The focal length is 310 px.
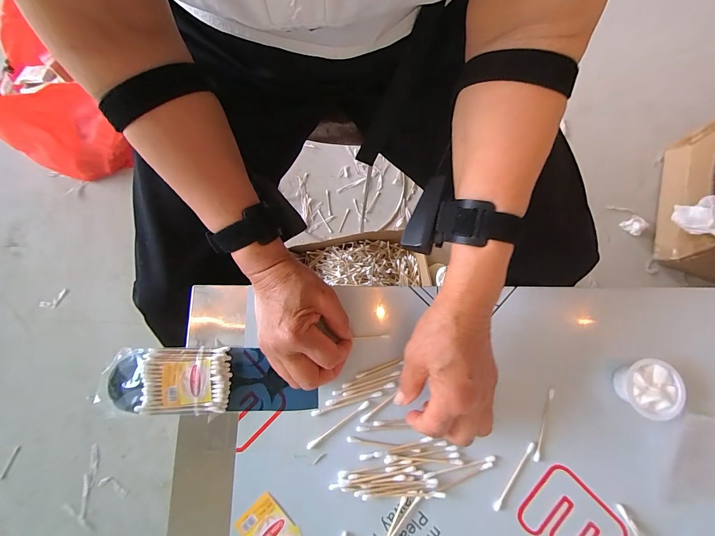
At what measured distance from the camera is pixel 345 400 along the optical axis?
31.0cm

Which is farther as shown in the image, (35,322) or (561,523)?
(35,322)

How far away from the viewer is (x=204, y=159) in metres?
0.240

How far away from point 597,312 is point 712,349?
122 mm

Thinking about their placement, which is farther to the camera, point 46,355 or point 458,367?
point 46,355

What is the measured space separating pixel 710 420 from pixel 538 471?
0.611 ft

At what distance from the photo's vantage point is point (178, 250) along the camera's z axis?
335mm

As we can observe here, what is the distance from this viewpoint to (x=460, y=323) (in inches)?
9.56

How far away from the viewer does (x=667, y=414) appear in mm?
292

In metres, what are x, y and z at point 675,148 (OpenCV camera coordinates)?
(0.876, -0.330, 0.859)

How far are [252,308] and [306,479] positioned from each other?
0.568 ft

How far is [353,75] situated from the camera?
0.321 metres

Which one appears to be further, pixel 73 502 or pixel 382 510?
pixel 73 502

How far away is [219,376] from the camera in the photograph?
0.301 m

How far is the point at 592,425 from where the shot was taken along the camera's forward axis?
1.030 feet

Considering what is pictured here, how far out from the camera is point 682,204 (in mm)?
766

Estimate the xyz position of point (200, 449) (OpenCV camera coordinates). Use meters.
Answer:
(-0.149, 0.174, 0.297)

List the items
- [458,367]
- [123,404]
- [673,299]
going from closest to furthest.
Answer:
1. [458,367]
2. [123,404]
3. [673,299]

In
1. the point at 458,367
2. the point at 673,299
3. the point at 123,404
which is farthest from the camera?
the point at 673,299

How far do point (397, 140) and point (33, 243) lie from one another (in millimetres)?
965

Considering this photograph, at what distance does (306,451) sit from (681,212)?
985mm

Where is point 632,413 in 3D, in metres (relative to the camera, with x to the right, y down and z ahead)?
(0.279, 0.148, 0.316)

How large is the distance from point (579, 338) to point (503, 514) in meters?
0.192
